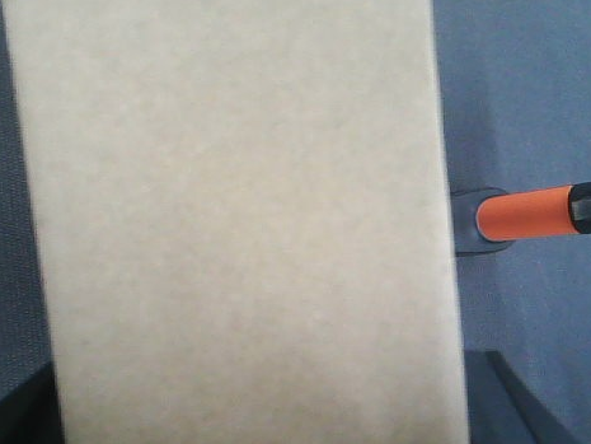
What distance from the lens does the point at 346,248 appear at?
0.235ft

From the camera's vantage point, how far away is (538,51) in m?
0.560

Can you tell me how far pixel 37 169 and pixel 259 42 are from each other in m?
0.029

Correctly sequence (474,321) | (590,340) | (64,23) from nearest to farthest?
(64,23)
(474,321)
(590,340)

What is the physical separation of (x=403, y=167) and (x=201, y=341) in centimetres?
3.0

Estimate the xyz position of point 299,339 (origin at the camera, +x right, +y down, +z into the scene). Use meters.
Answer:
(0.000, 0.013, 0.071)

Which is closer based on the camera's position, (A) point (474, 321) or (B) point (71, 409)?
(B) point (71, 409)

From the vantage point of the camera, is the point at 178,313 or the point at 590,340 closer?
the point at 178,313

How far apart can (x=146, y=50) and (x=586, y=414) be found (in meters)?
0.585

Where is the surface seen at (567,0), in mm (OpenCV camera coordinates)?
(251, -205, 598)

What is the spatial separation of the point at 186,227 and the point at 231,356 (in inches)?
0.61

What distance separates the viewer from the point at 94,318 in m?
0.070

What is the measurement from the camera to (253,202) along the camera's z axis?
71mm

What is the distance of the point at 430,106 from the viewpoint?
7.4cm

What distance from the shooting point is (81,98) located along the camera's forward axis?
69 millimetres

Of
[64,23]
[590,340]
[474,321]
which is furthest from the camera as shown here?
[590,340]

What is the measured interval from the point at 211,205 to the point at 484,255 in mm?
447

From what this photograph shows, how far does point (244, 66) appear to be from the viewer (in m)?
0.071

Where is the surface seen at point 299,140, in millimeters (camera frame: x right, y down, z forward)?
(0, -9, 71)

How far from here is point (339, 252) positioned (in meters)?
0.072

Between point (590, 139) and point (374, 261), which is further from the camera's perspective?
point (590, 139)

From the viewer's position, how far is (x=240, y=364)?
7.1cm
